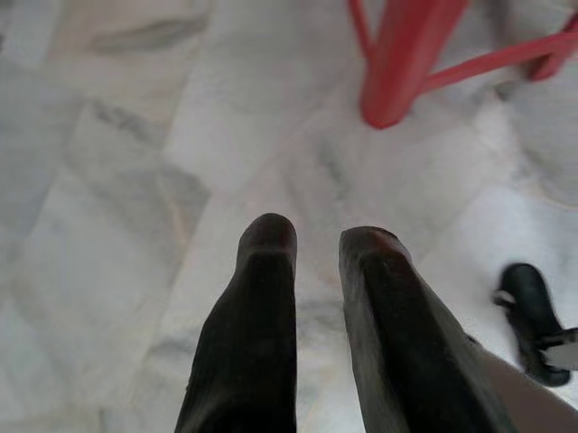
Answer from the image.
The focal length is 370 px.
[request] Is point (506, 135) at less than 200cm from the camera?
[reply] yes
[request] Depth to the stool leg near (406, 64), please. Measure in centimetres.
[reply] around 44.7cm
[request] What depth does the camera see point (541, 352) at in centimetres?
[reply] around 55.3cm
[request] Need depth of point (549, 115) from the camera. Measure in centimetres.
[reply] around 61.5cm
